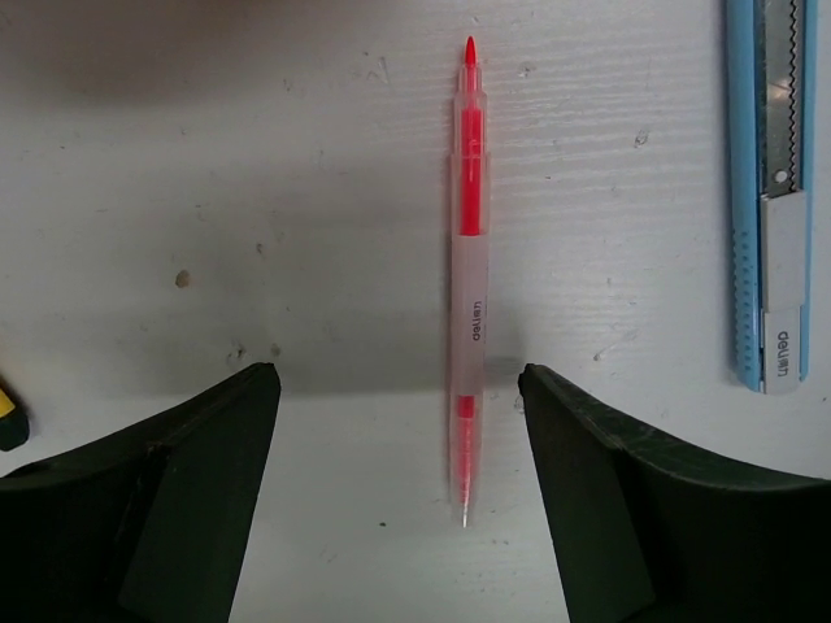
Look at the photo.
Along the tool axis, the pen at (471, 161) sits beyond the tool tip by 3 cm.
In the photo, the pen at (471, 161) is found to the right of the gripper.
